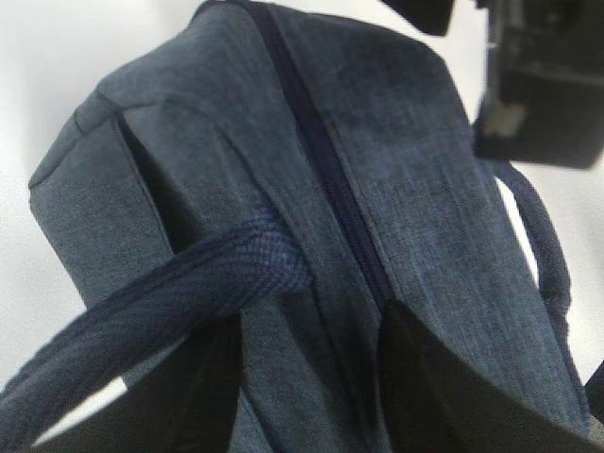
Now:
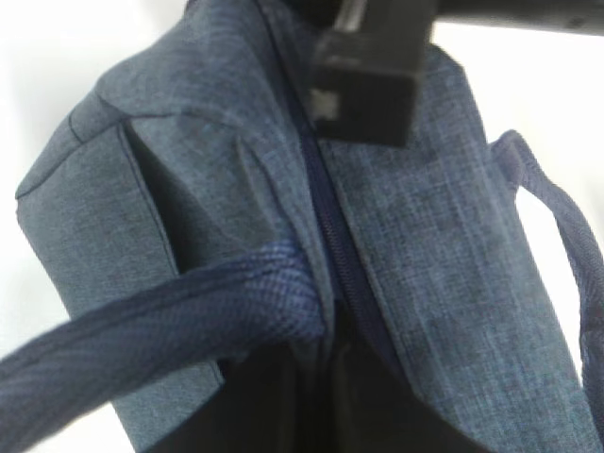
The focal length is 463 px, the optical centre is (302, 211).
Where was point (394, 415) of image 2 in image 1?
on the gripper
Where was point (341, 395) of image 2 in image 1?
on the gripper
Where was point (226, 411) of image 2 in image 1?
on the gripper
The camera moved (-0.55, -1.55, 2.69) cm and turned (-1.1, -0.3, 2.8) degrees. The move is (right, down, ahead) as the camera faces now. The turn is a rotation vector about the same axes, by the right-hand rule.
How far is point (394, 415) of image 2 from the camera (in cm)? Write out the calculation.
In image 1: it moves with the camera, so can't triangulate
Depth ~ 7.1 cm
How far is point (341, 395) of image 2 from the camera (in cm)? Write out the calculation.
In image 1: it moves with the camera, so can't triangulate
Depth ~ 7.7 cm
